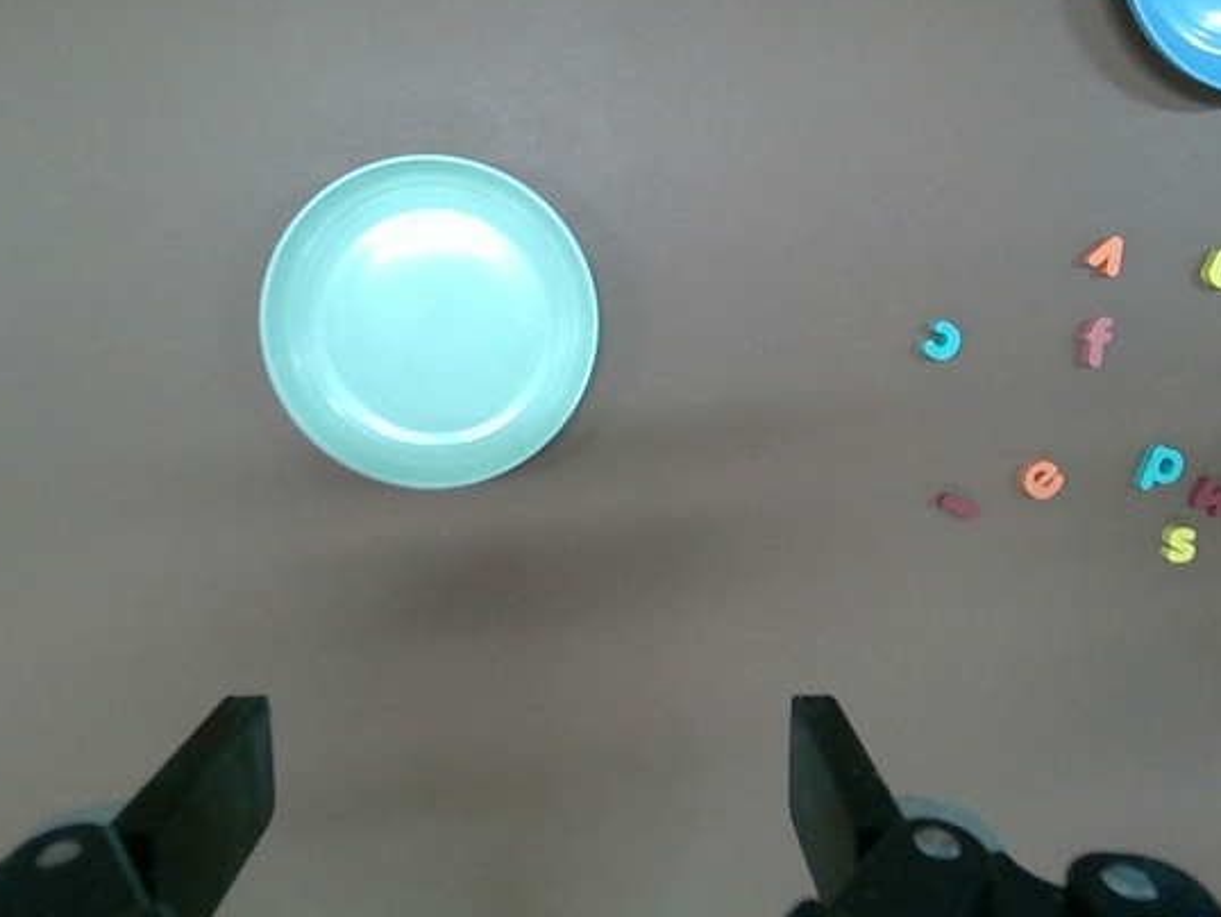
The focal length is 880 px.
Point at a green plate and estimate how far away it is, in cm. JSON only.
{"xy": [432, 321], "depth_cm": 53.8}
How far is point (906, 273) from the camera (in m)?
0.564
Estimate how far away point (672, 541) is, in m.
0.575
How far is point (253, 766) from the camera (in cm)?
14.4
